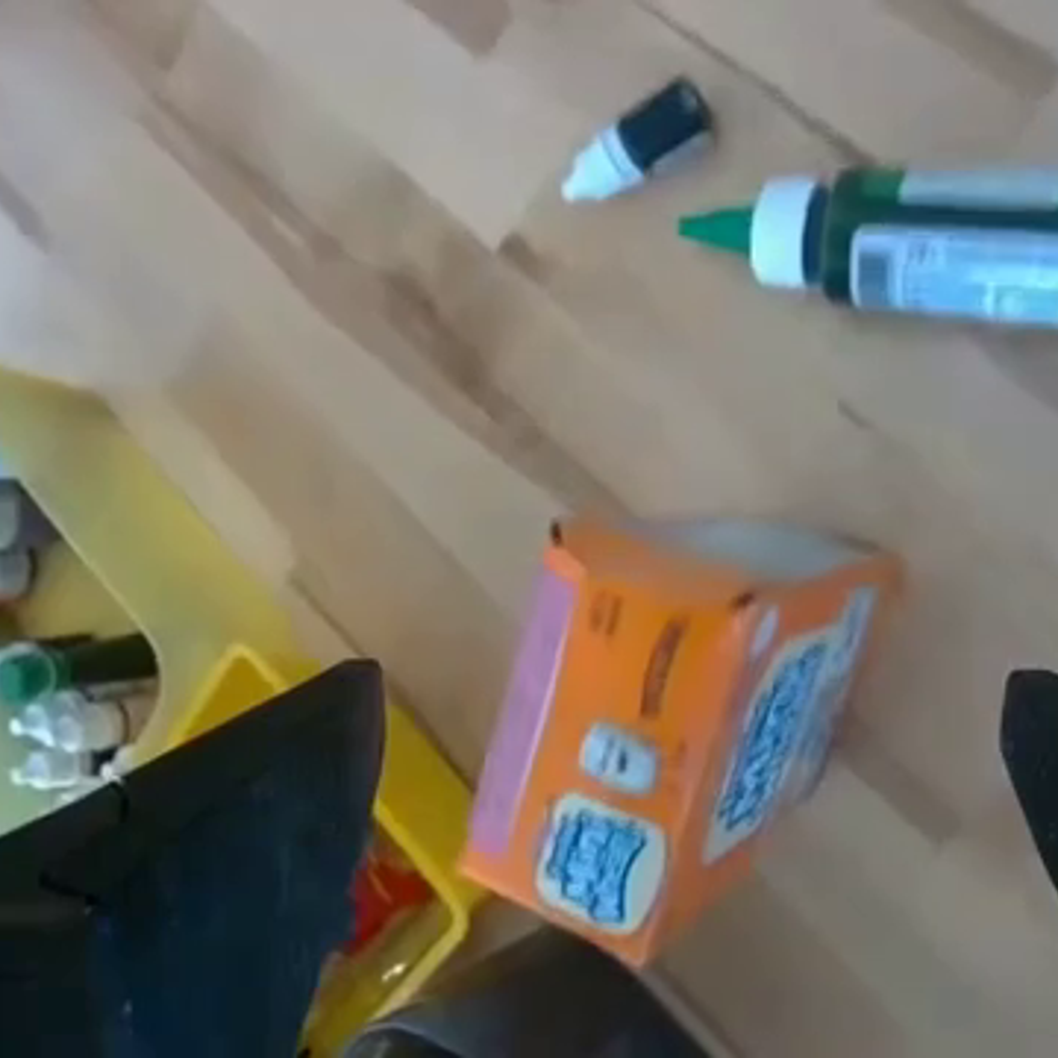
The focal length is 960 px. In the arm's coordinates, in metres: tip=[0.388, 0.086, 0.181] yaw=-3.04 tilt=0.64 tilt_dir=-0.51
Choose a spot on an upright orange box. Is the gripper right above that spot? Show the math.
Upright orange box: pixel (674, 733)
Going straight down, the gripper lands at: (977, 610)
Error right in the picture ≈ -0.025 m
Error up in the picture ≈ -0.013 m
Picture right, in the arm's axes = (cos(yaw), sin(yaw)) = (cos(-3.04), sin(-3.04)) = (-0.995, -0.101)
Picture up, in the arm's axes = (-sin(yaw), cos(yaw)) = (0.101, -0.995)
Move = error right * picture right + error up * picture up = -0.025 * (-0.995, -0.101) + (-0.013) * (0.101, -0.995) = (0.024, 0.015) m
Target = tip + move = (0.388, 0.086) + (0.024, 0.015) = (0.412, 0.101) m
Length of the move = sqrt(0.024^2 + 0.015^2) = 0.028 m
Lined up (within 0.02 m)? 0.028 >= 0.02, so no
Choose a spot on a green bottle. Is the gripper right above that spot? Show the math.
Green bottle: pixel (974, 242)
Going straight down, the gripper lands at: (977, 610)
Error right in the picture ≈ 0.007 m
Error up in the picture ≈ 0.087 m
Picture right, in the arm's axes = (cos(yaw), sin(yaw)) = (cos(-3.04), sin(-3.04)) = (-0.995, -0.101)
Picture up, in the arm's axes = (-sin(yaw), cos(yaw)) = (0.101, -0.995)
Move = error right * picture right + error up * picture up = 0.007 * (-0.995, -0.101) + 0.087 * (0.101, -0.995) = (0.002, -0.087) m
Target = tip + move = (0.388, 0.086) + (0.002, -0.087) = (0.390, -0.001) m
Length of the move = sqrt(0.002^2 + (-0.087)^2) = 0.087 m
Lined up (within 0.02 m)? 0.087 >= 0.02, so no
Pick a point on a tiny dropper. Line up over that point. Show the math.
Tiny dropper: pixel (639, 139)
Going straight down, the gripper lands at: (977, 610)
Error right in the picture ≈ -0.086 m
Error up in the picture ≈ 0.133 m
Picture right, in the arm's axes = (cos(yaw), sin(yaw)) = (cos(-3.04), sin(-3.04)) = (-0.995, -0.101)
Picture up, in the arm's axes = (-sin(yaw), cos(yaw)) = (0.101, -0.995)
Move = error right * picture right + error up * picture up = -0.086 * (-0.995, -0.101) + 0.133 * (0.101, -0.995) = (0.099, -0.124) m
Target = tip + move = (0.388, 0.086) + (0.099, -0.124) = (0.487, -0.038) m
Length of the move = sqrt(0.099^2 + (-0.124)^2) = 0.159 m
Already lined up (within 0.02 m)? 0.159 >= 0.02, so no
